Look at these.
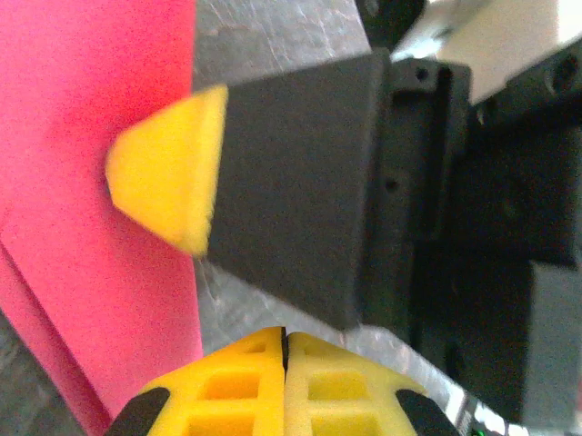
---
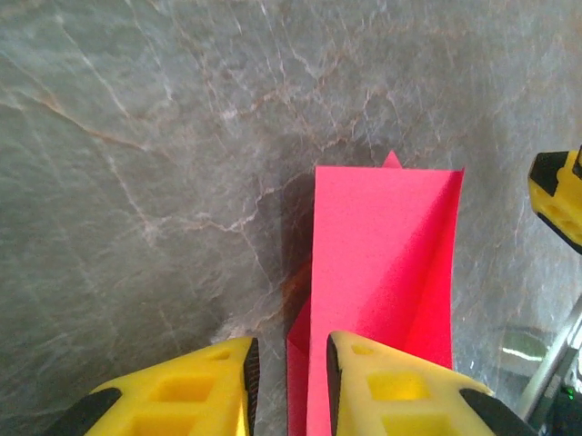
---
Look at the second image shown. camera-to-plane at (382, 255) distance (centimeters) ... 12.7
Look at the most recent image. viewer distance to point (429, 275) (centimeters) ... 14.5
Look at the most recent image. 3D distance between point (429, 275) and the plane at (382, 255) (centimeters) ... 3.1
